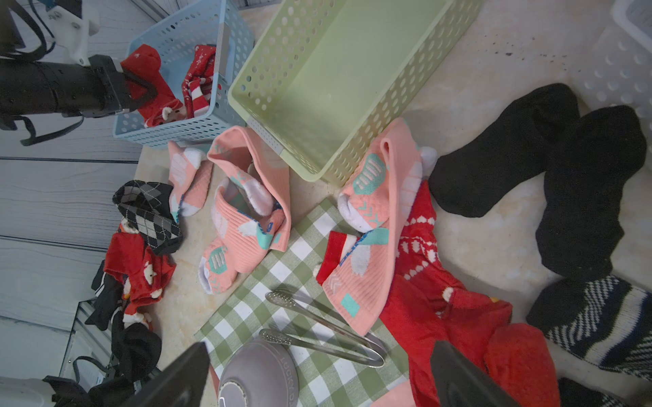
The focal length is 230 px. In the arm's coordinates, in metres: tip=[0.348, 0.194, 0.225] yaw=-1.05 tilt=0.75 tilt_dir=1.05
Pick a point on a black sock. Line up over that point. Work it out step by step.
Black sock: pixel (476, 174)
Going straight down, the gripper lands at: (386, 295)
Gap right in the picture ~ 0.093 m
Gap up in the picture ~ 0.121 m
Picture right, in the arm's axes = (cos(yaw), sin(yaw)) = (cos(-1.05), sin(-1.05)) = (0.498, -0.867)
Picture up, in the arm's axes = (-sin(yaw), cos(yaw)) = (0.867, 0.498)
Move = gap right * picture right + gap up * picture up = 0.093 * (0.498, -0.867) + 0.121 * (0.867, 0.498) = (0.151, -0.020) m
Goal = tip + move = (0.348, 0.194) + (0.151, -0.020) = (0.499, 0.174) m
Length of the move = sqrt(0.151**2 + (-0.020)**2) = 0.152 m
Lined up before moving (within 0.02 m)? 0.152 >= 0.02, so no
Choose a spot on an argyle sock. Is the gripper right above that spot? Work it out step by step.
Argyle sock: pixel (574, 393)
Going straight down, the gripper lands at: (386, 295)
Gap right in the picture ~ 0.152 m
Gap up in the picture ~ -0.075 m
Picture right, in the arm's axes = (cos(yaw), sin(yaw)) = (cos(-1.05), sin(-1.05)) = (0.498, -0.867)
Picture up, in the arm's axes = (-sin(yaw), cos(yaw)) = (0.867, 0.498)
Move = gap right * picture right + gap up * picture up = 0.152 * (0.498, -0.867) + (-0.075) * (0.867, 0.498) = (0.011, -0.169) m
Goal = tip + move = (0.348, 0.194) + (0.011, -0.169) = (0.359, 0.025) m
Length of the move = sqrt(0.011**2 + (-0.169)**2) = 0.169 m
Lined up (within 0.02 m)? 0.169 >= 0.02, so no
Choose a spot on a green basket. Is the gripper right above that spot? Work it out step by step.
Green basket: pixel (342, 60)
Going straight down, the gripper lands at: (386, 295)
Gap right in the picture ~ -0.061 m
Gap up in the picture ~ 0.312 m
Picture right, in the arm's axes = (cos(yaw), sin(yaw)) = (cos(-1.05), sin(-1.05)) = (0.498, -0.867)
Picture up, in the arm's axes = (-sin(yaw), cos(yaw)) = (0.867, 0.498)
Move = gap right * picture right + gap up * picture up = -0.061 * (0.498, -0.867) + 0.312 * (0.867, 0.498) = (0.240, 0.208) m
Goal = tip + move = (0.348, 0.194) + (0.240, 0.208) = (0.588, 0.402) m
Length of the move = sqrt(0.240**2 + 0.208**2) = 0.318 m
Lined up (within 0.02 m)? 0.318 >= 0.02, so no
